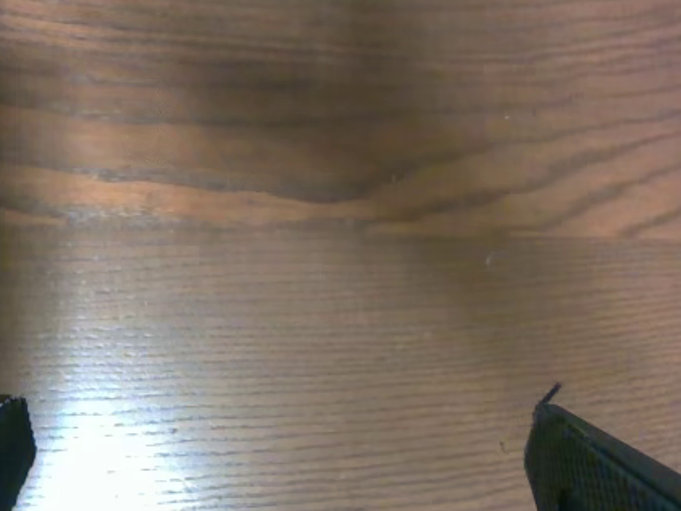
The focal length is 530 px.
point 130,351 to point 13,52 straight line (cm)	13.9
point 322,144 z-depth (cm)	25.0
camera range to point 13,52 (cm)	20.7
depth to point 177,426 (cm)	23.0
